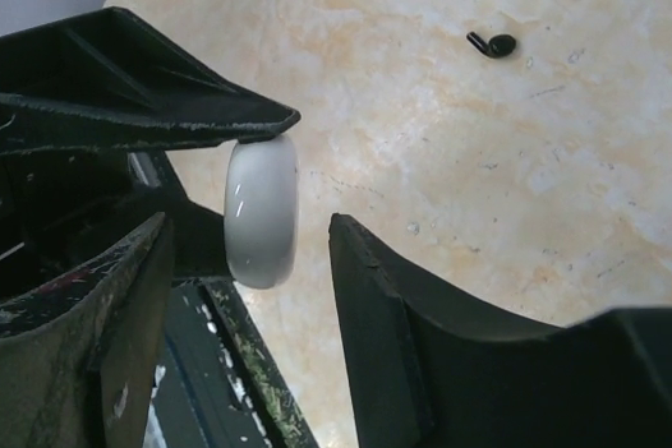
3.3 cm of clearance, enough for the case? yes
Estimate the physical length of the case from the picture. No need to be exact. It's 4 cm long.
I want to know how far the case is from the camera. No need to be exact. Its depth is about 14 cm.
